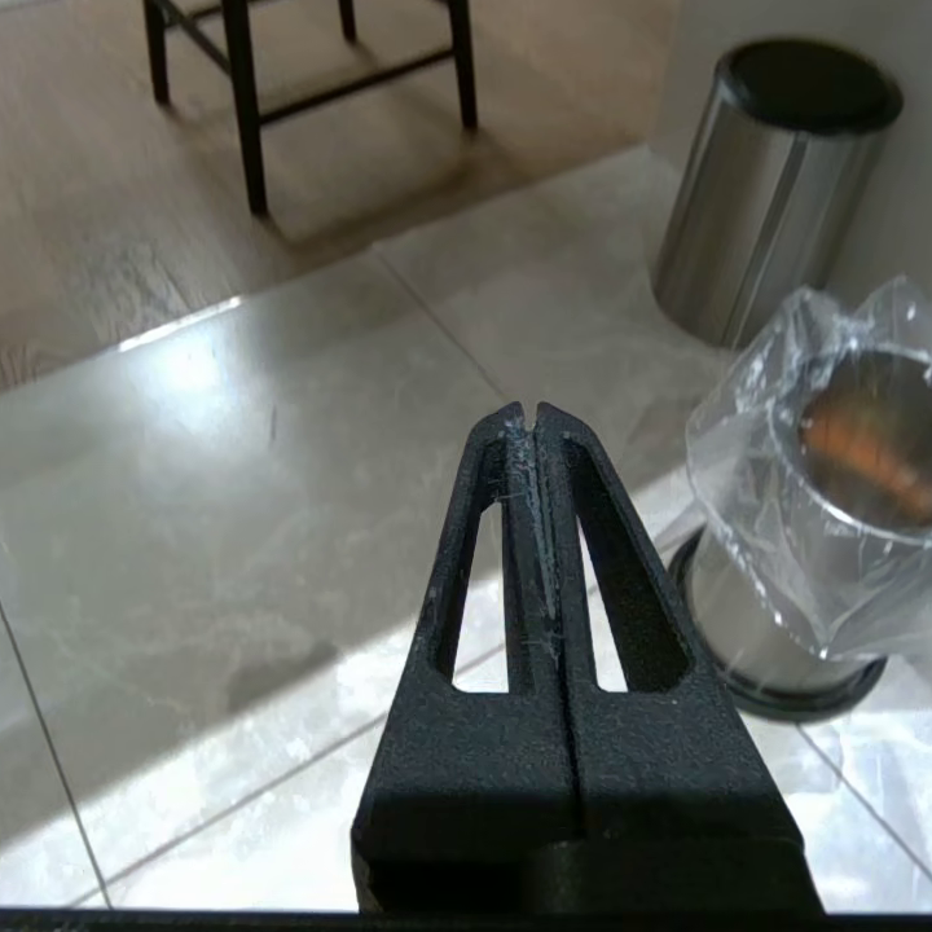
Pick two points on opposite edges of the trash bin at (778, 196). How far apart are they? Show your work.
True size ≈ 19.8 cm
Opposite edges: (690, 157), (844, 225)
Apparent size = √((844 − 690)² + (225 − 157)²) = 168 px
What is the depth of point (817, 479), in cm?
79.2
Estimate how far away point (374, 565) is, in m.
0.93
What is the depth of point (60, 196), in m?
1.33
